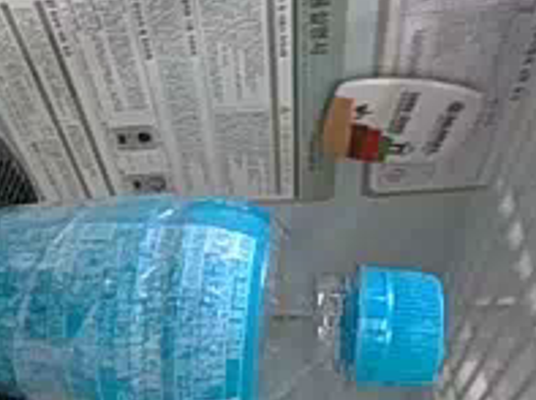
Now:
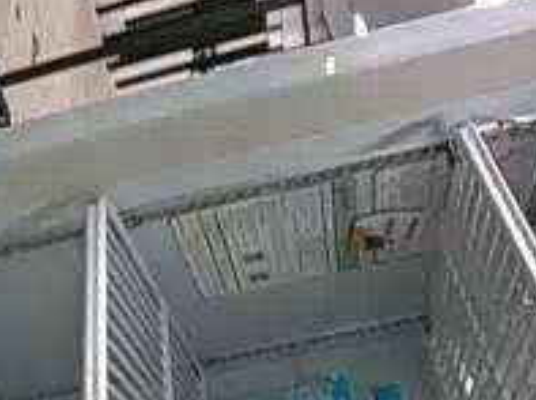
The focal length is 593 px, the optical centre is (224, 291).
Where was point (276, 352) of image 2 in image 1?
hidden
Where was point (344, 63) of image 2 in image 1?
out of view
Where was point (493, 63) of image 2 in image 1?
out of view
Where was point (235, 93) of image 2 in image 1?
out of view
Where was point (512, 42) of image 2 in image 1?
out of view
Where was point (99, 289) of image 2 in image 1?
out of view
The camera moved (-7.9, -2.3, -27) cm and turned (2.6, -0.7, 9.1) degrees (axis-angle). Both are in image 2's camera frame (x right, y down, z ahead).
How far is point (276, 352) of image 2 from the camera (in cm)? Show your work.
Same point in image 1: hidden, so can't triangulate
Depth by eye ~ 72.9 cm
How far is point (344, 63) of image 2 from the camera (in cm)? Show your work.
Same point in image 1: out of view, so can't triangulate
Depth by eye ~ 41.5 cm
